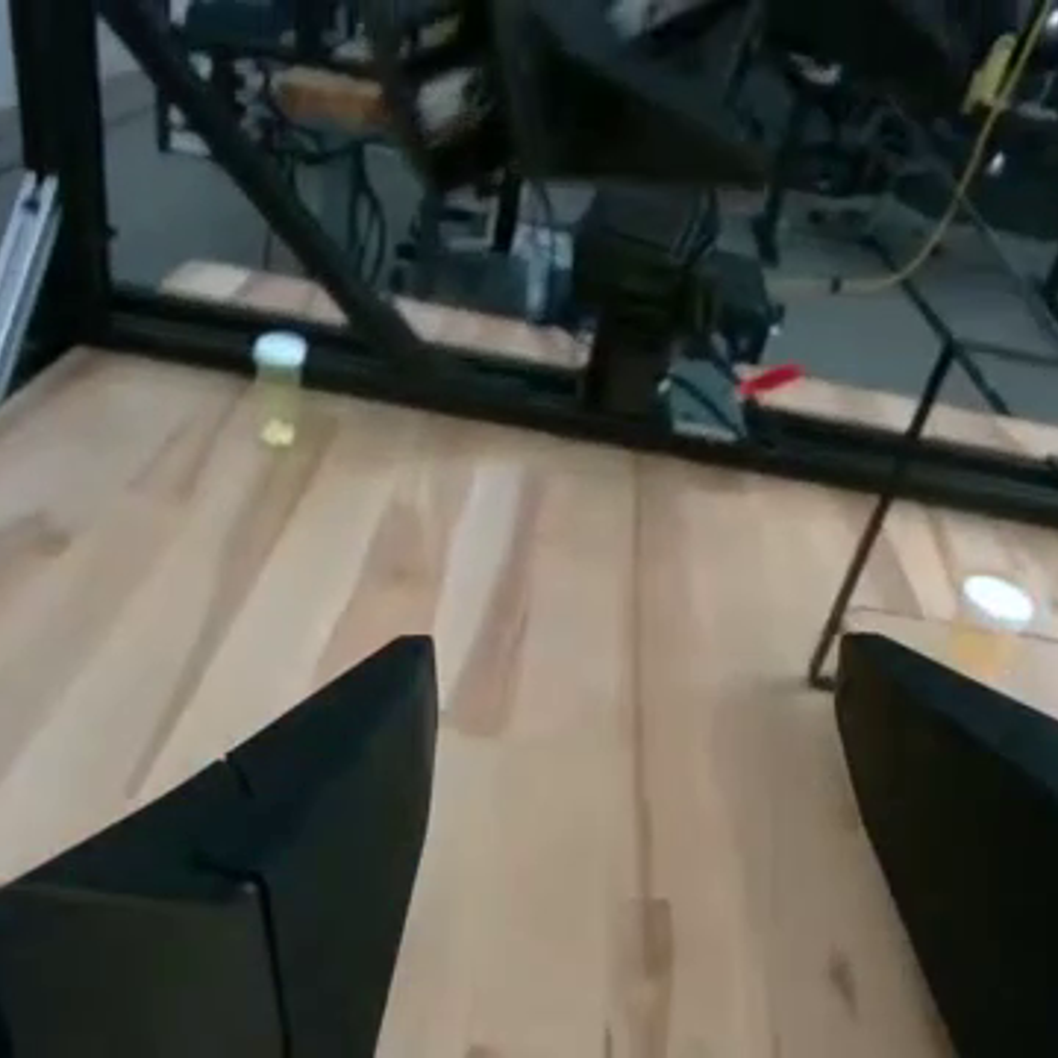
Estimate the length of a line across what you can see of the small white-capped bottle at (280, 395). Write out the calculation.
True size ≈ 6.6 cm
Edge pixels: (280, 333), (280, 445)
Size in pixels = 445 − 333 = 112 px
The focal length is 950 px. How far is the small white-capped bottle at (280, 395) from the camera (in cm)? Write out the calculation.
Depth = focal length × true size ÷ size in pixels = 950 × 6.6 ÷ 112 = 56.0 cm
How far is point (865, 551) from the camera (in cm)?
43.2
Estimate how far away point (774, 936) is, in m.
0.343
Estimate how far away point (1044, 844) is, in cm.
6.9
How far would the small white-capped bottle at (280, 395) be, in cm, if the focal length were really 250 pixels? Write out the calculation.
Depth = focal length × true size ÷ size in pixels = 250 × 6.6 ÷ 112 = 14.7 cm
